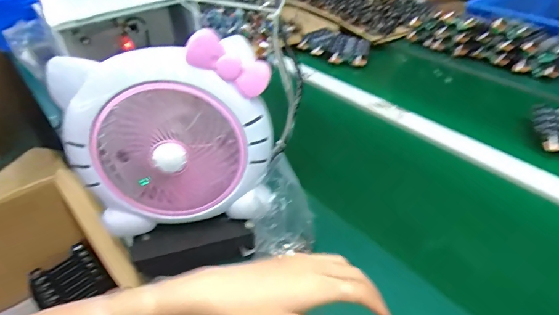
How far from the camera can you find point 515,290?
2.464ft

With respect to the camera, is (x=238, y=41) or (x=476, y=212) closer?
(x=238, y=41)

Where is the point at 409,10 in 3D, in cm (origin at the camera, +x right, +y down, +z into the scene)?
(47.3, -53.3, 131.8)

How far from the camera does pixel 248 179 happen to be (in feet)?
1.647

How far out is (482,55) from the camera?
1050mm

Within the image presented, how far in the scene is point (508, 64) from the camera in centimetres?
99.8

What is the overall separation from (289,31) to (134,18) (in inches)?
25.65

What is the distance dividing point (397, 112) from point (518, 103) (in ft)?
1.444

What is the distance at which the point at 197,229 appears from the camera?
0.538 metres

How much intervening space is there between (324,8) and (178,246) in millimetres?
1128

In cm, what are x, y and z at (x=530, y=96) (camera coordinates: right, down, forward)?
(69.3, -16.8, 99.2)

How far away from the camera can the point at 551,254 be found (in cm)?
72.9

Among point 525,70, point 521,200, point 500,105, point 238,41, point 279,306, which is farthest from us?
point 500,105

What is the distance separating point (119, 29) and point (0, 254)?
0.503m

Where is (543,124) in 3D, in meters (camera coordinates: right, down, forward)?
(0.538, -0.066, 0.732)

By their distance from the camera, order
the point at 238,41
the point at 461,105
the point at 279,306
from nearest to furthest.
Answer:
the point at 279,306
the point at 238,41
the point at 461,105

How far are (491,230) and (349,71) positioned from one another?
62.4 cm

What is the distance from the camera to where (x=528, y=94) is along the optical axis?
99.6 cm

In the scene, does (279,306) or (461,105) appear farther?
(461,105)

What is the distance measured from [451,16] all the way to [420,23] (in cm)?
10.0

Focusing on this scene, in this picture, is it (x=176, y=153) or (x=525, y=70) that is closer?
(x=176, y=153)

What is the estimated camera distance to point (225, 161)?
0.491m

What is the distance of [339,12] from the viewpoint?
53.36 inches
